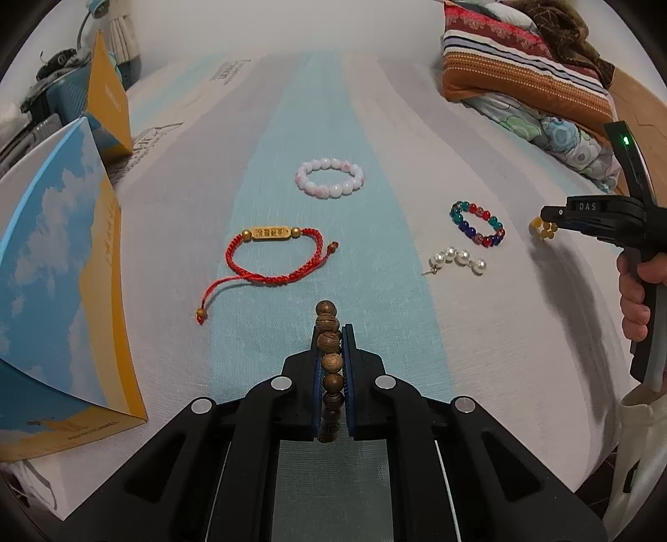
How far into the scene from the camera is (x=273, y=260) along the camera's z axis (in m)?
0.177

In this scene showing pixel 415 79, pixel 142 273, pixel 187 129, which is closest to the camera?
pixel 142 273

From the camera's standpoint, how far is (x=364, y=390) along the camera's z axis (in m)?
0.076

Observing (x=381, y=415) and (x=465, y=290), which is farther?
(x=465, y=290)

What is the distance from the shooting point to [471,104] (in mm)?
611

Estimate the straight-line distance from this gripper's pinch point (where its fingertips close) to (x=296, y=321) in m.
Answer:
0.032

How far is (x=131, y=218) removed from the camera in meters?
0.197

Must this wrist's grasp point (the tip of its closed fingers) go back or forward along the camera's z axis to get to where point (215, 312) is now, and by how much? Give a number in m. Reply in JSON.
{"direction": "forward", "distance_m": 0.021}

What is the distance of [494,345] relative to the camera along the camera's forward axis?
154 mm

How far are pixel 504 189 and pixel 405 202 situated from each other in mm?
193

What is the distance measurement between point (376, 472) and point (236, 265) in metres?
0.157

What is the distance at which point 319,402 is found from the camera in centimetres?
7.2

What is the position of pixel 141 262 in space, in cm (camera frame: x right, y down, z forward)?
(-15.6, -1.0, 16.9)

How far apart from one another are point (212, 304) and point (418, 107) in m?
0.610

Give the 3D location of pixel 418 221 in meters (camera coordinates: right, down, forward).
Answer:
(0.079, -0.048, 0.219)

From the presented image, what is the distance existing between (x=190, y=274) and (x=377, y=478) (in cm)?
18.0

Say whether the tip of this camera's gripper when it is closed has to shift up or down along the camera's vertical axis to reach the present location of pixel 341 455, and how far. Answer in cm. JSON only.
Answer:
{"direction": "down", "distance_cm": 6.2}

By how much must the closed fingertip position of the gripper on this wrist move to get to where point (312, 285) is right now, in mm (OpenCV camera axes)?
(-12, -27, 39)

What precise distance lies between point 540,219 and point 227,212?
1.115 feet

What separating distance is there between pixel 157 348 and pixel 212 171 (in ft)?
0.657

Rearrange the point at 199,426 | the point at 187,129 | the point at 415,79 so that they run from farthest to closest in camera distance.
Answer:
1. the point at 415,79
2. the point at 187,129
3. the point at 199,426

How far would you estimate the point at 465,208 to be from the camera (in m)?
0.238

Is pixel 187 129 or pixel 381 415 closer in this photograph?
pixel 381 415

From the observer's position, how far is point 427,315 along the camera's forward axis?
0.164 meters

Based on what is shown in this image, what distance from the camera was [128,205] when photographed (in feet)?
0.686

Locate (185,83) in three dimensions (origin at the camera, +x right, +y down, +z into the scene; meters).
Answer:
(-0.468, -0.614, 0.552)
